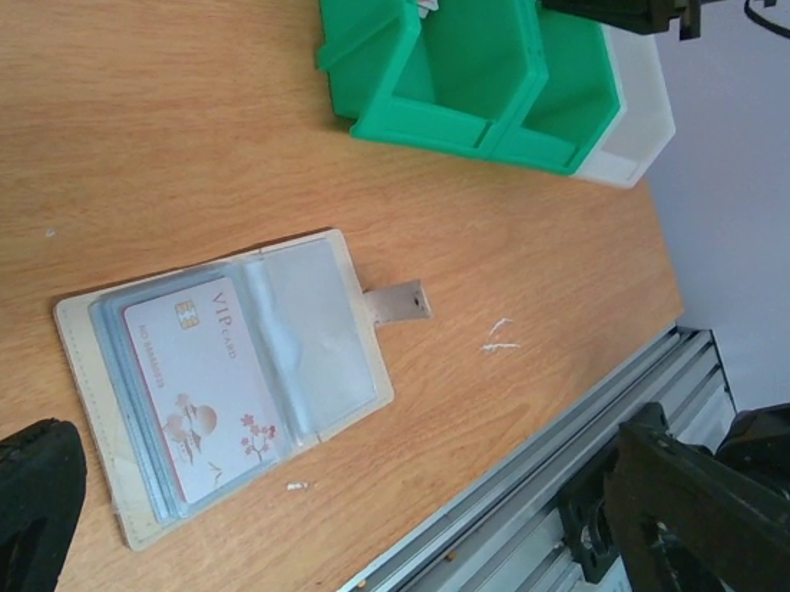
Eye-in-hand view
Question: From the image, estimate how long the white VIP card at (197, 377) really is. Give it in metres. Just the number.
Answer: 0.085

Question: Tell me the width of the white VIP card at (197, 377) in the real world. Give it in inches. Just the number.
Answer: 2.1

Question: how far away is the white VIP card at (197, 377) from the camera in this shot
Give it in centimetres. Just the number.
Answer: 24.2

